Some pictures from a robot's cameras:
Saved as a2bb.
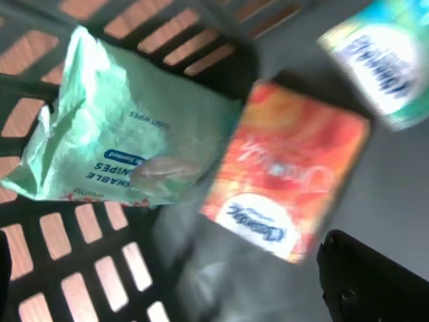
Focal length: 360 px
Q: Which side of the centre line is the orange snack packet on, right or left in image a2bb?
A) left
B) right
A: B) right
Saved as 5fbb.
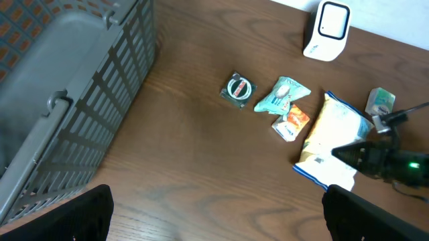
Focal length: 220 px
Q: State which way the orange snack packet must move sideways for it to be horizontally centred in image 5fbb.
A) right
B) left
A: B) left
